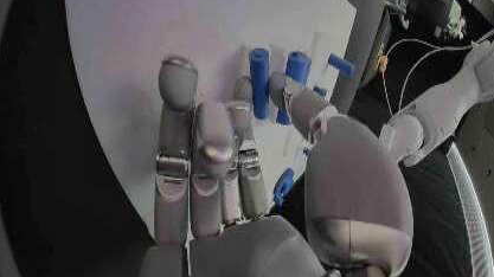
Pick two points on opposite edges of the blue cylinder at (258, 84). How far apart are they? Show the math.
True size ≈ 5.6 cm
Opposite edges: (258, 49), (258, 118)
Size in pixels = 118 − 49 = 69 px
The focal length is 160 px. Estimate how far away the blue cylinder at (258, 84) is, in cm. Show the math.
Depth = focal length × true size / size in pixels = 160 × 5.6 / 69 = 13.0 cm
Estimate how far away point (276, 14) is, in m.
0.13
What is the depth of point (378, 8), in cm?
42.4
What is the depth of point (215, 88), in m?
0.12
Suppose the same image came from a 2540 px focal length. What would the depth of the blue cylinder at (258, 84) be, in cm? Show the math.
Depth = focal length × true size / size in pixels = 2540 × 5.6 / 69 = 206.1 cm
